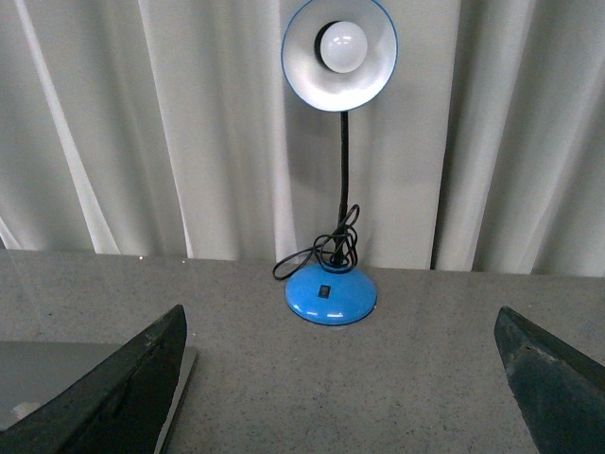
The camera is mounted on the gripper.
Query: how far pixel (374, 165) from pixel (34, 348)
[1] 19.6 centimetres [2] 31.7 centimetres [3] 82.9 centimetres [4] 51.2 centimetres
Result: [4]
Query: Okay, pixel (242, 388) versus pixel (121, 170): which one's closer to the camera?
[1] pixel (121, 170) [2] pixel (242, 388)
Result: [2]
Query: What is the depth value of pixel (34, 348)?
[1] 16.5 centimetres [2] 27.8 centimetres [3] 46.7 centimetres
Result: [3]
